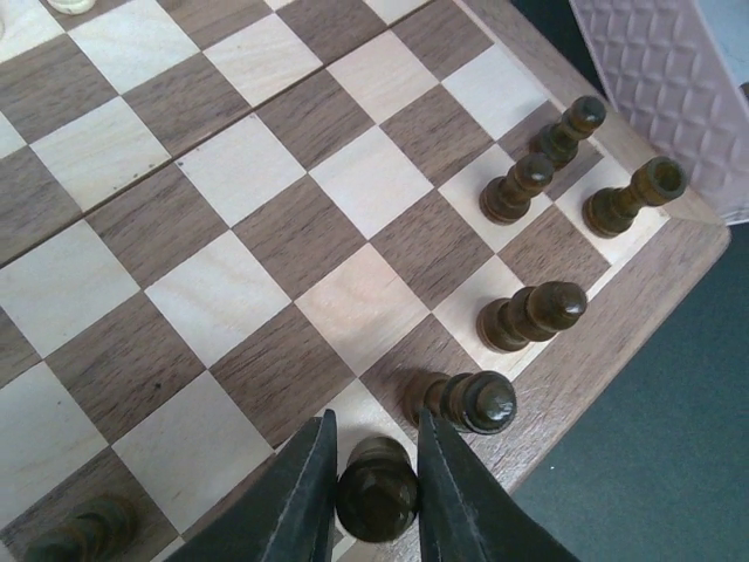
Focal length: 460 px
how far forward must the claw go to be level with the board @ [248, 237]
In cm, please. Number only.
6.0
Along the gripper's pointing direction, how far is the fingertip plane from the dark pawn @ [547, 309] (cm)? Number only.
2.5
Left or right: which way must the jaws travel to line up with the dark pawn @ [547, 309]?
right
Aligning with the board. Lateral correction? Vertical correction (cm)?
4.0 to the left, 2.4 up
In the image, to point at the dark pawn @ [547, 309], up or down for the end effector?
up
